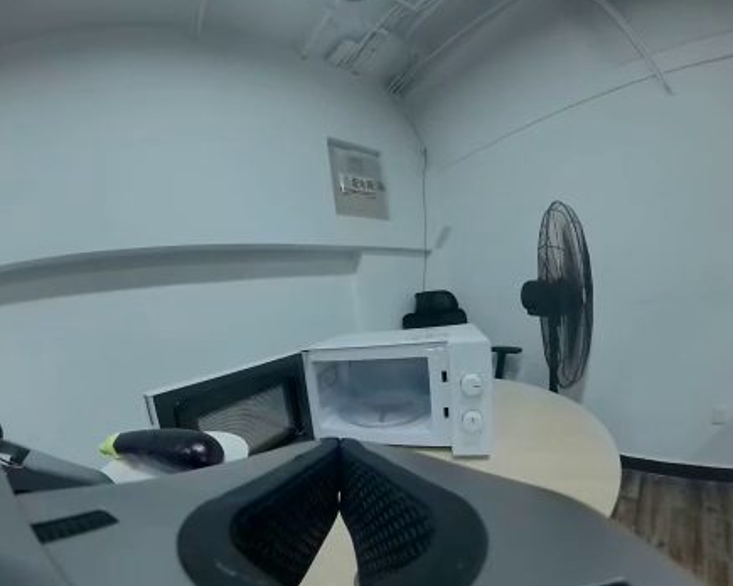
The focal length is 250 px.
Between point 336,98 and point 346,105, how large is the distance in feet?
0.298

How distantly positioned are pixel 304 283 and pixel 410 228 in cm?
91.9

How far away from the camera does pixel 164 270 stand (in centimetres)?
105.2

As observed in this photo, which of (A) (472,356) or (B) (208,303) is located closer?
(A) (472,356)

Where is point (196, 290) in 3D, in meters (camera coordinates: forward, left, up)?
(1.139, 0.866, 0.026)

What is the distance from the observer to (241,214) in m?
1.196

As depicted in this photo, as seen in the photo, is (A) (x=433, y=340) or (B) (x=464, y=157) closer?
(A) (x=433, y=340)

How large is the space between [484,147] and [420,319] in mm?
1331

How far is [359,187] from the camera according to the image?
1.711 metres

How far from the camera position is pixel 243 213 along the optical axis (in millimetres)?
1203

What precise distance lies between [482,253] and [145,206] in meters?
2.036

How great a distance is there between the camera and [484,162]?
5.563 ft

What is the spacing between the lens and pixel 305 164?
4.759ft

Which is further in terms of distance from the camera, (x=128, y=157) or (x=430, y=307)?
(x=430, y=307)

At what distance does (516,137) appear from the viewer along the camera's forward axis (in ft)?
4.875

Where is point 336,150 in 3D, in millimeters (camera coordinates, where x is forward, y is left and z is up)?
(1639, 191, 981)

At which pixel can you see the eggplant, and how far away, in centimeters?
[171,450], 15.4 centimeters

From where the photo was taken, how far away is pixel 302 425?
55.9 centimetres
